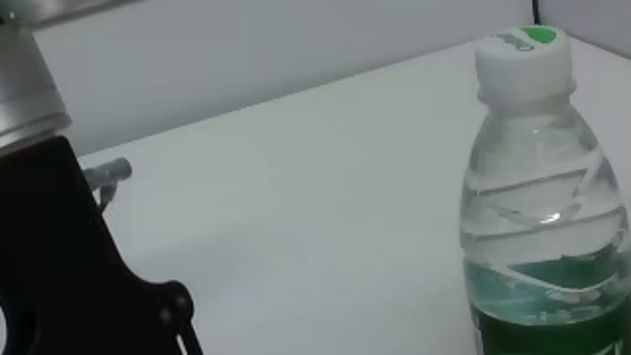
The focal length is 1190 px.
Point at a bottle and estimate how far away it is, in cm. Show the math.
Position in the image: (547, 245)
Endpoints: (467, 274), (629, 257)
Size in the image = √((629 - 467)² + (274 - 257)²) = 163 px
True size ≈ 5.7 cm
Depth = focal length · true size / size in the image = 1190 · 5.7 / 163 = 41.6 cm
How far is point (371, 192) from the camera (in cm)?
73.9
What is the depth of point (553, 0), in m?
0.945
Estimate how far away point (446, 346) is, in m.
0.568
